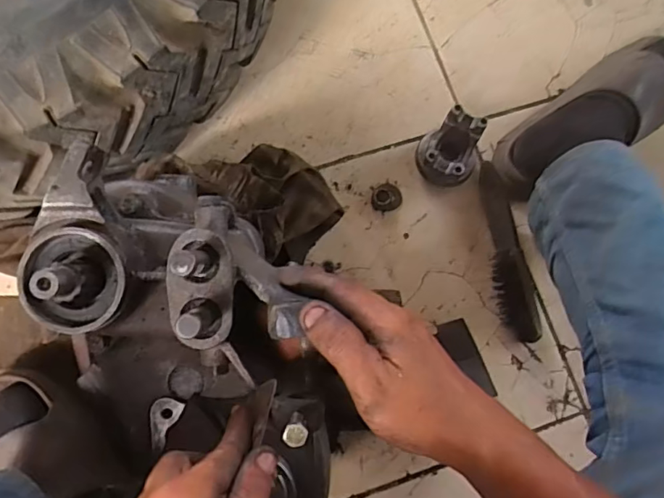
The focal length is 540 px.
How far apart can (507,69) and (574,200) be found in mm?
287

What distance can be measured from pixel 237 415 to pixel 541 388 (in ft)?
1.52

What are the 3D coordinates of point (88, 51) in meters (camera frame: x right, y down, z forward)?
(-0.236, -0.191, 0.520)

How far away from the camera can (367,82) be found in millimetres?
747

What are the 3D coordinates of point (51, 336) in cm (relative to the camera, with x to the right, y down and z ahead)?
(-30.5, 9.6, 58.6)

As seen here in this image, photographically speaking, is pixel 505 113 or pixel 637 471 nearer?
pixel 637 471

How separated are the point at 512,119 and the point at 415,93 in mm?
137

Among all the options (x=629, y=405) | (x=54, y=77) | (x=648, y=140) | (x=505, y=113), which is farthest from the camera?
(x=648, y=140)

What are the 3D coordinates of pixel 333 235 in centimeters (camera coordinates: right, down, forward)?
(0.1, -1.7, 69.7)

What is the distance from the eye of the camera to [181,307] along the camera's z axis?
360 mm

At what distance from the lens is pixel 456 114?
675 mm

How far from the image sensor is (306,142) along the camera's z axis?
2.366 ft

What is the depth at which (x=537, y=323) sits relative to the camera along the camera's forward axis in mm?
675

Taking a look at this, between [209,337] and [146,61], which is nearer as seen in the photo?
[209,337]

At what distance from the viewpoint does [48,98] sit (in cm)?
51.3

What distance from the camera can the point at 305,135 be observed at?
0.72 meters

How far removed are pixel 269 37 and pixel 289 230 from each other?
0.30 meters

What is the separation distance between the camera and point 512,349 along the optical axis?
67.4cm

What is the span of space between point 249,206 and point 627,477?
435mm

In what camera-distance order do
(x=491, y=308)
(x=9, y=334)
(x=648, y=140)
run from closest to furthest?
(x=9, y=334) < (x=491, y=308) < (x=648, y=140)

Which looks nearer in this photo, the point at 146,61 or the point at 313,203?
the point at 146,61

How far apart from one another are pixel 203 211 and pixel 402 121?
1.370ft

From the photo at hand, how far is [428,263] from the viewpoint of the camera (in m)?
0.69
